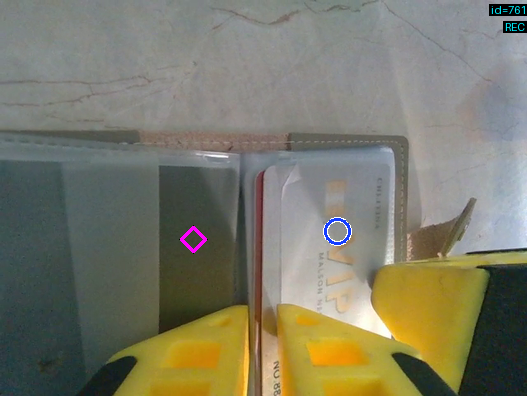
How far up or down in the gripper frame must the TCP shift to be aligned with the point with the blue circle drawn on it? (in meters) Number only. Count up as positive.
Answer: 0.018
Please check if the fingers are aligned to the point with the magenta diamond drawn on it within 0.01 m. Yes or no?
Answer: No
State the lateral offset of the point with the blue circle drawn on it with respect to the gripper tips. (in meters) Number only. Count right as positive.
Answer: 0.024
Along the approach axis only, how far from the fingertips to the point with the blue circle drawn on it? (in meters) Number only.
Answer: 0.020
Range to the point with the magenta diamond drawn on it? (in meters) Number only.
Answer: 0.085
